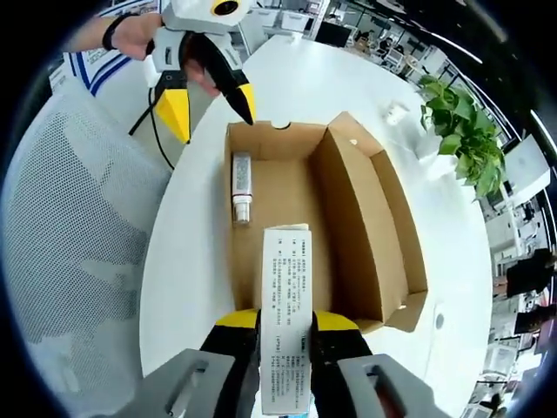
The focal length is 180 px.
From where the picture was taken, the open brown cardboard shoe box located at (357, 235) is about 22 centimetres away.
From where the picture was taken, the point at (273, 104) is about 38 centimetres away.
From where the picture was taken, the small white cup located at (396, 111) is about 43 centimetres away.
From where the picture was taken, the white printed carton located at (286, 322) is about 8 centimetres away.
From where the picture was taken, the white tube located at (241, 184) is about 26 centimetres away.
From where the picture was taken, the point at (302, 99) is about 42 centimetres away.
